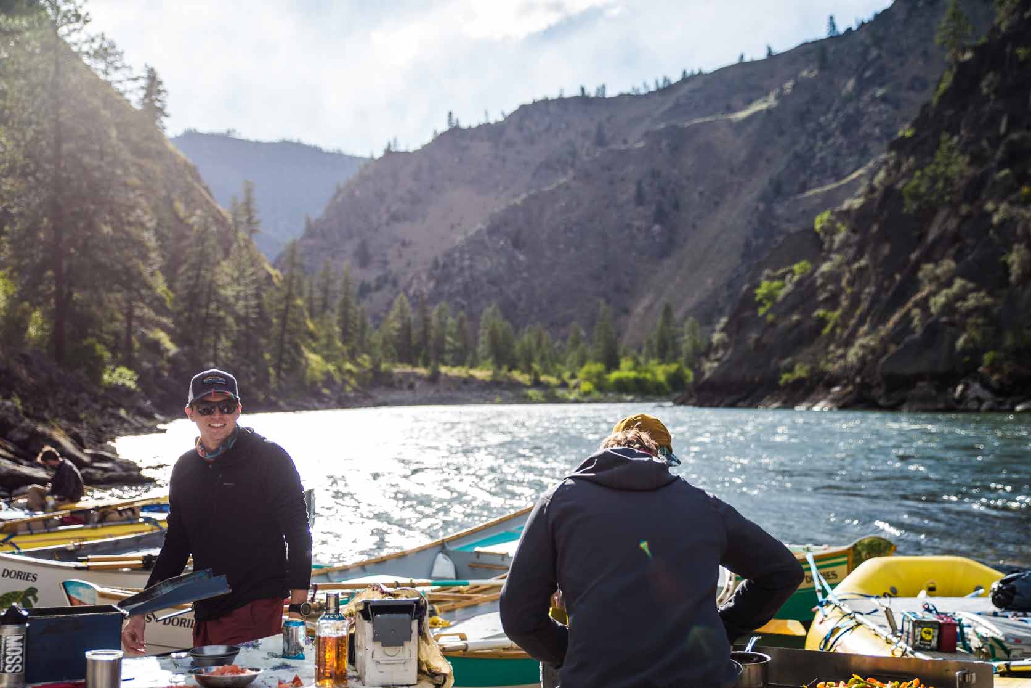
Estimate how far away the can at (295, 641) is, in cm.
467.2
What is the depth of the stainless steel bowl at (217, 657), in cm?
441.4
